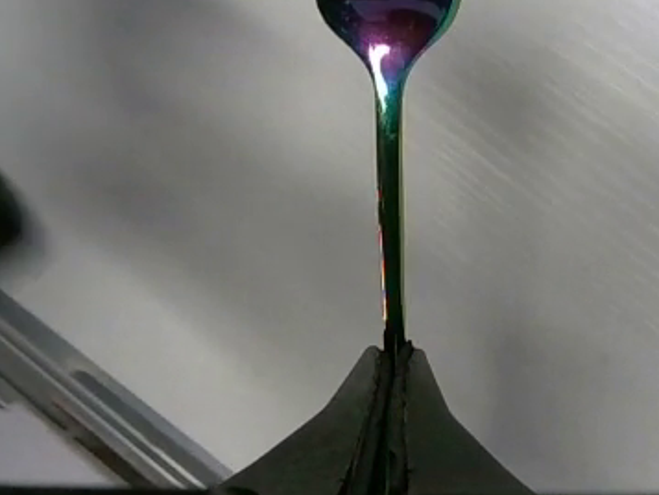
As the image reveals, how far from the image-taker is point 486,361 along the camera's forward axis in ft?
0.773

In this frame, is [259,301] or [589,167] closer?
[589,167]

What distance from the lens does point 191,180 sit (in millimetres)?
271

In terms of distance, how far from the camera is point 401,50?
0.121m

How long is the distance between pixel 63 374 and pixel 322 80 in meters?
0.180

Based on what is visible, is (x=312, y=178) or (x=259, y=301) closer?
(x=312, y=178)

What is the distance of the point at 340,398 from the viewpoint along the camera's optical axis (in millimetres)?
112

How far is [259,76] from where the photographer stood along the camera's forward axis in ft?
0.814

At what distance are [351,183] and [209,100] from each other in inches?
2.32

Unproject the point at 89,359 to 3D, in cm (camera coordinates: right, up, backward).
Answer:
(-10.0, -4.7, -31.8)

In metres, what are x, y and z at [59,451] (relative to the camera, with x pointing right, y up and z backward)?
(-0.120, -0.092, -0.336)

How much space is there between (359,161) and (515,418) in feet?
0.329

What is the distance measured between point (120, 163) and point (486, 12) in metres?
0.148

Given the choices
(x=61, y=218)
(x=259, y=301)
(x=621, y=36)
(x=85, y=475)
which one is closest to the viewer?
(x=621, y=36)

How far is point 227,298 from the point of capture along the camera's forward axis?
27.7 centimetres

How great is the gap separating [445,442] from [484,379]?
0.497 ft

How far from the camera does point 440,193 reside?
9.02 inches

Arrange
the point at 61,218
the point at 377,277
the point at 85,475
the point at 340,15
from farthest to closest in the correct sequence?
the point at 85,475
the point at 61,218
the point at 377,277
the point at 340,15

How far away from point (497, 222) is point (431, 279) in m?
0.030

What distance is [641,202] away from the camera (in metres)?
0.202

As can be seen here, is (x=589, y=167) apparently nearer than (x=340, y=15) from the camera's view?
No

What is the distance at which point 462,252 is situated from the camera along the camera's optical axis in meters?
0.230

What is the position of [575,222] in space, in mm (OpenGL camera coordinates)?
(74, 8, -212)
